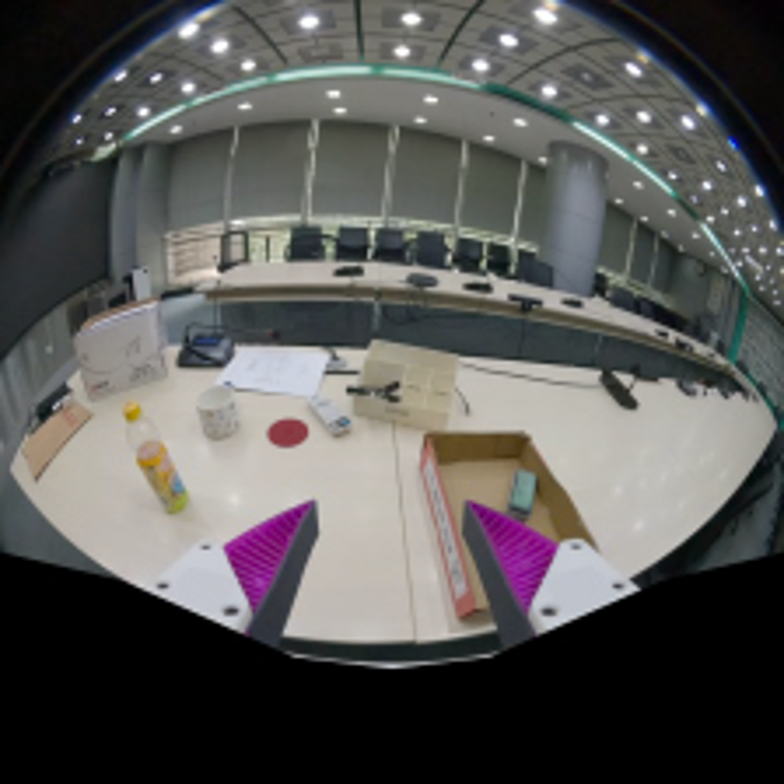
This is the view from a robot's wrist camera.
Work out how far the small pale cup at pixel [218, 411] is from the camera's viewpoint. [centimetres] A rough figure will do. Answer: Around 54 cm
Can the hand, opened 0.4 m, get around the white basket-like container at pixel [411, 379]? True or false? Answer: True
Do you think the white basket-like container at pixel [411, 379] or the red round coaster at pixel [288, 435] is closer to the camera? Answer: The red round coaster
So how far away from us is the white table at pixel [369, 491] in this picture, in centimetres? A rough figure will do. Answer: Around 52 cm
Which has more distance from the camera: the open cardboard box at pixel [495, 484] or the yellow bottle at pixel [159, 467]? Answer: The open cardboard box
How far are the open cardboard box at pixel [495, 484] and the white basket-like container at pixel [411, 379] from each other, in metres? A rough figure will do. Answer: Around 0.32 m
